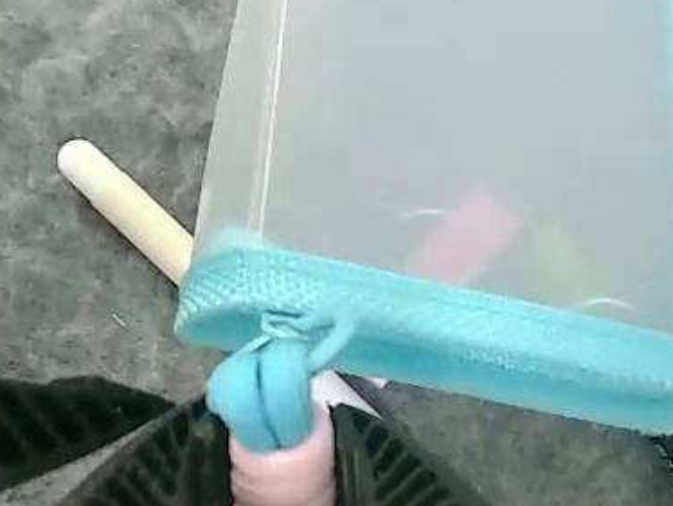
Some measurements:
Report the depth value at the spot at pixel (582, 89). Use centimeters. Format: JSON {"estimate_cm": 22.8}
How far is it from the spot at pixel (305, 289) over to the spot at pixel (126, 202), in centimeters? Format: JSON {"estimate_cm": 9.6}
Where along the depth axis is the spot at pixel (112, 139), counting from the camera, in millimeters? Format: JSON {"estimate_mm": 227}
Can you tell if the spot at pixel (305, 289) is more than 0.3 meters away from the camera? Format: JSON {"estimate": false}
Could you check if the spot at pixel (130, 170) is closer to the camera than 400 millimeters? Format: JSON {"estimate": true}
